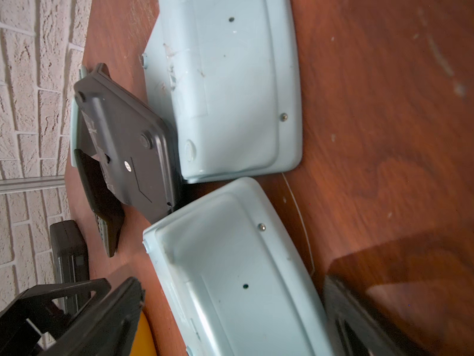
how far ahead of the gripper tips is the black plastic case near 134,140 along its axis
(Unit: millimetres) 66 mm
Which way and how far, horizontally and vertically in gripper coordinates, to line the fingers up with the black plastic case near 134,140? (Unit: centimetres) left 6.8 cm; up 4.7 cm
